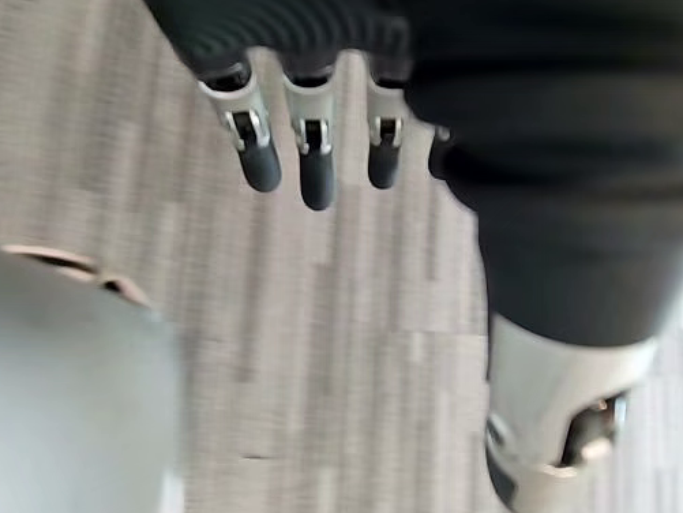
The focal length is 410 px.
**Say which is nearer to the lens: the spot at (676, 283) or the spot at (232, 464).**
the spot at (676, 283)

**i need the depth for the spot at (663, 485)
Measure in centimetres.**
101.7 cm

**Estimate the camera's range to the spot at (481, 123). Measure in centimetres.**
6.1 cm

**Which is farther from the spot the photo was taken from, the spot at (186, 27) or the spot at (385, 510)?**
the spot at (385, 510)

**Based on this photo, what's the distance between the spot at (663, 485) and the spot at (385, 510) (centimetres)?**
85.3 cm

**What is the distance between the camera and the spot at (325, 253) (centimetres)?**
69.0 cm

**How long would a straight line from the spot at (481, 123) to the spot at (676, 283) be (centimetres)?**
3.7 cm

